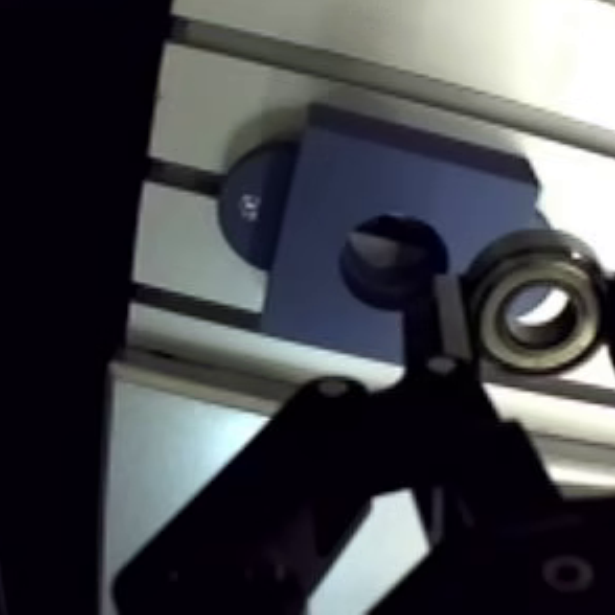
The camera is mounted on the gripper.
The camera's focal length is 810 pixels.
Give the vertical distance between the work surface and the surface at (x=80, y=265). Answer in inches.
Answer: 0.0 inches.
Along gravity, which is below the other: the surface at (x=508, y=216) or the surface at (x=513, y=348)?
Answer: The surface at (x=508, y=216).
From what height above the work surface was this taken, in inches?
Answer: 9.9 inches.
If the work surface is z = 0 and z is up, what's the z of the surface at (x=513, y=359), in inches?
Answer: 4.1 inches.
